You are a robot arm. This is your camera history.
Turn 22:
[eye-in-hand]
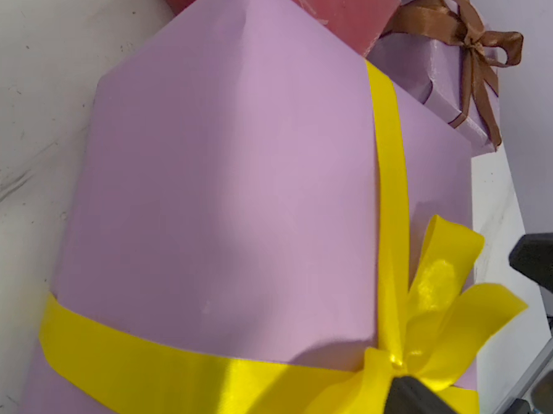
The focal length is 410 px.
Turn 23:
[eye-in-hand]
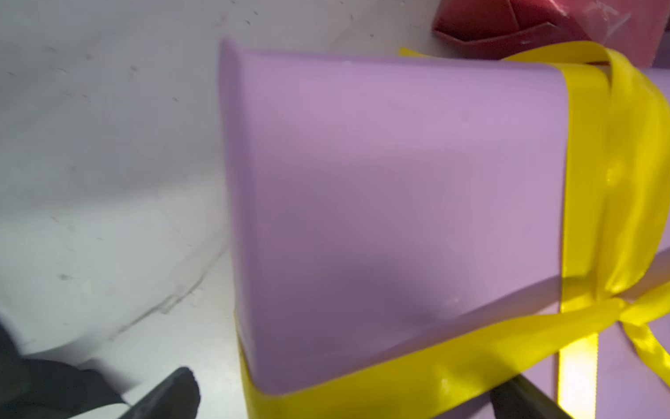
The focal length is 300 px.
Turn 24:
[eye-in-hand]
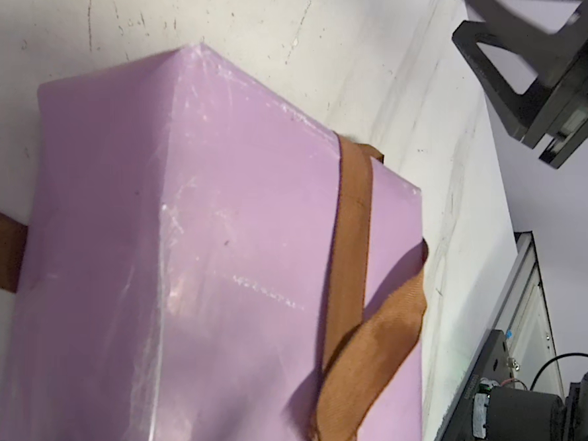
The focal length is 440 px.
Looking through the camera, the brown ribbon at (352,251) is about 0.140 m away.
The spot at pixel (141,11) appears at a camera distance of 0.186 m.
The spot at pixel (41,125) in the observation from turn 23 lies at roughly 0.161 m from the camera.
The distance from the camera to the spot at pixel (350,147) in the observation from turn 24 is 0.146 m.
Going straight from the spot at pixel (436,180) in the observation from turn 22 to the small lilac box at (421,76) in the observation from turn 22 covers 0.177 m.
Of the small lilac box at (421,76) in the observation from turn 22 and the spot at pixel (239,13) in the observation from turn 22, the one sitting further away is the small lilac box at (421,76) in the observation from turn 22.
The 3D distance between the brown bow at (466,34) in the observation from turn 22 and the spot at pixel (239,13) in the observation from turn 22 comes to 0.318 m.
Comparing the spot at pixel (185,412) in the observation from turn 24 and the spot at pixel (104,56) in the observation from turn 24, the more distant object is the spot at pixel (104,56) in the observation from turn 24.
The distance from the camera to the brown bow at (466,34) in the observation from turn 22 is 0.391 m.
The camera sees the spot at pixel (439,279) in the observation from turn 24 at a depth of 0.409 m.
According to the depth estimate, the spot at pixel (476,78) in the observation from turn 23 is 0.082 m from the camera.
